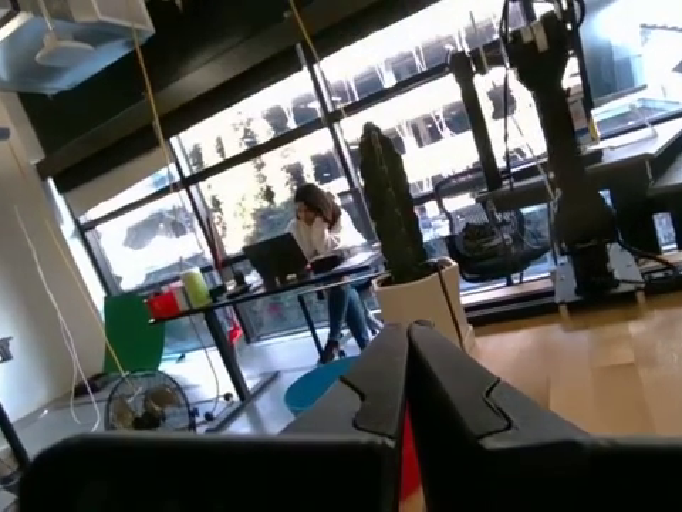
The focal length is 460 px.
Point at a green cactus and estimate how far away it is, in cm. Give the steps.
Position in the image: (391, 205)
Edges: (368, 208), (411, 196)
Apparent size = sqrt((411 - 368)^2 + (208 - 196)^2) = 45 px
True size: about 6.6 cm
Distance = focal length * true size / apparent size = 460 * 6.6 / 45 = 67.5 cm
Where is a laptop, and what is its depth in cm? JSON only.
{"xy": [277, 258], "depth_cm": 255.5}
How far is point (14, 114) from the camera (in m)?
3.992
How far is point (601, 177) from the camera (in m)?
1.044
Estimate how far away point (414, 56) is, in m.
3.155
